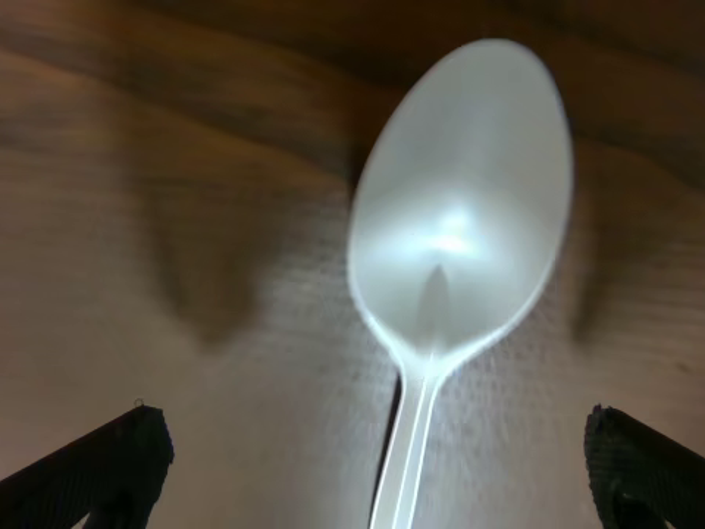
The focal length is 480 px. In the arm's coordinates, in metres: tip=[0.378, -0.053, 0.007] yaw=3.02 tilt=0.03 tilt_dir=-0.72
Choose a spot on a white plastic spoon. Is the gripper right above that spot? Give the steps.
White plastic spoon: pixel (466, 181)
Going straight down, the gripper lands at: (368, 376)
Offset right in the image ~ 0.017 m
Offset up in the image ~ 0.050 m
Image right, in the arm's axes = (cos(yaw), sin(yaw)) = (cos(3.02), sin(3.02)) = (-0.993, 0.121)
Image up, in the arm's axes = (-sin(yaw), cos(yaw)) = (-0.121, -0.993)
Move = offset right * image right + offset up * image up = 0.017 * (-0.993, 0.121) + 0.050 * (-0.121, -0.993) = (-0.023, -0.048) m
Goal = tip + move = (0.378, -0.053) + (-0.023, -0.048) = (0.355, -0.101) m
Distance to move = sqrt((-0.023)**2 + (-0.048)**2) = 0.053 m
Lined up (within 0.02 m)? 0.053 >= 0.02, so no
